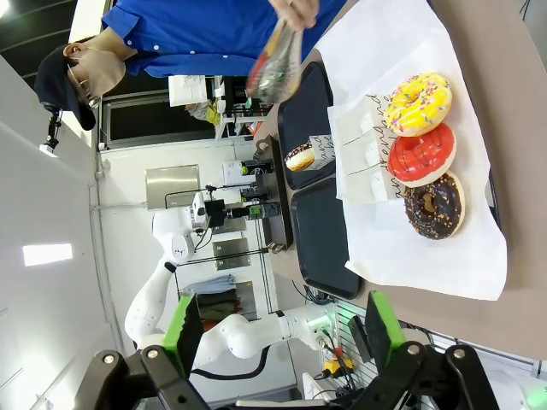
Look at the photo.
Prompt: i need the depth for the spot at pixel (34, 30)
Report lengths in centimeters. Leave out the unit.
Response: 250.6

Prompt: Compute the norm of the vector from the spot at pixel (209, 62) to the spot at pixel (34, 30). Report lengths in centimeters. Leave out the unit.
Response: 383.1

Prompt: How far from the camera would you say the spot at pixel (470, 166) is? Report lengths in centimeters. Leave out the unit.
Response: 29.9

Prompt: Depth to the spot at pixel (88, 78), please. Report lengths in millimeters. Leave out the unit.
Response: 604

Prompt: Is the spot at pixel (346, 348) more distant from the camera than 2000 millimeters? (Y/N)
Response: N

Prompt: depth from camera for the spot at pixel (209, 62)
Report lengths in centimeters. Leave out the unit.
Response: 71.4

